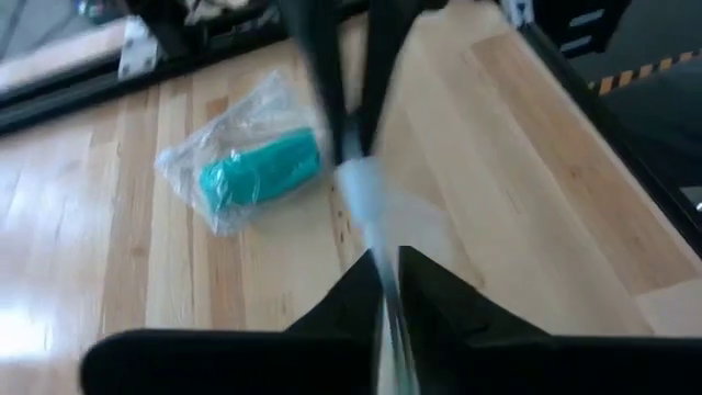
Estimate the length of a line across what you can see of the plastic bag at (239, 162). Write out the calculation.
Real span ≈ 15.5 cm
Opposite edges: (187, 201), (313, 110)
Apparent span = sqrt((313 - 187)^2 + (201 - 110)^2) = 155 px
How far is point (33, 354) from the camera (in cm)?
29.7
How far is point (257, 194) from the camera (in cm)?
29.6
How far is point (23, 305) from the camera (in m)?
0.323
